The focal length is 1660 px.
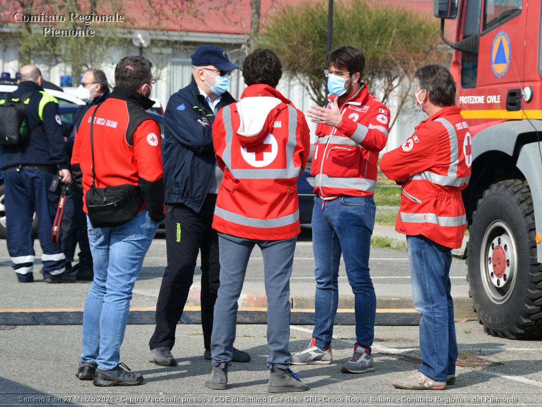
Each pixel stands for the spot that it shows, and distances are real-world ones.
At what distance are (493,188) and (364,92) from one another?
262cm

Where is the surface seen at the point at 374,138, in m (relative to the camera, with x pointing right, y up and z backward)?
(0.61, 0.39, -9.86)

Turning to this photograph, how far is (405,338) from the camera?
12658mm

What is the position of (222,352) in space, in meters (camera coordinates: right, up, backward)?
(-0.27, -0.84, -9.35)

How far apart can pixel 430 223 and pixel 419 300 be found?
51 centimetres

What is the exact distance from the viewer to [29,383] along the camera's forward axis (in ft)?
31.5

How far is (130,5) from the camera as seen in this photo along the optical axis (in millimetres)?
49963

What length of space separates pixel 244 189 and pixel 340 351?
2812 millimetres

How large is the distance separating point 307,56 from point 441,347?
1373 inches

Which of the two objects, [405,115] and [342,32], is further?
[405,115]

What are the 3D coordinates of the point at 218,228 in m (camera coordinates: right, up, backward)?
(-0.30, -0.14, -9.43)

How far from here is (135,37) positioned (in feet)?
118

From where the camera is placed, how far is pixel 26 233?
16809 mm

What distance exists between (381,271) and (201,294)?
8662 millimetres

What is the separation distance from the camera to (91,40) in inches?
1645

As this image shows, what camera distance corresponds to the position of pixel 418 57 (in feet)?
142

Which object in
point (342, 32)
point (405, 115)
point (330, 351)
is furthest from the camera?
point (405, 115)

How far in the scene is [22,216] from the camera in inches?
664

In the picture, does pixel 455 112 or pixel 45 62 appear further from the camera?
pixel 45 62

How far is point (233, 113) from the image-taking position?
30.5 ft

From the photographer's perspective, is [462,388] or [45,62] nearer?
[462,388]

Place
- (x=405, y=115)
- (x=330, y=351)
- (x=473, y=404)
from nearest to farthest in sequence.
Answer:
(x=473, y=404) < (x=330, y=351) < (x=405, y=115)

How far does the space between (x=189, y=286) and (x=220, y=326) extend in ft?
5.21
